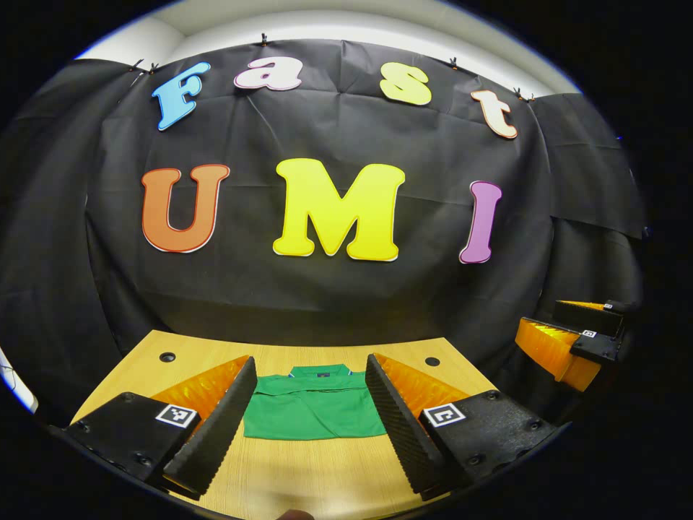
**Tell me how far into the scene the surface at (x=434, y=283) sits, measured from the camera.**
26.0 inches.

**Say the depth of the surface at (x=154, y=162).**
18.4 inches.

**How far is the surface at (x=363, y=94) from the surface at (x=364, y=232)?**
19.2 inches.

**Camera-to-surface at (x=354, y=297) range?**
24.8 inches.

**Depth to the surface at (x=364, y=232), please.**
23.5 inches.

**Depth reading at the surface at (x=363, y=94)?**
20.6 inches.

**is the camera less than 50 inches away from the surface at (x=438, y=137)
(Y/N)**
Y.

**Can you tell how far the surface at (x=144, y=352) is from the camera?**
17.0 inches.

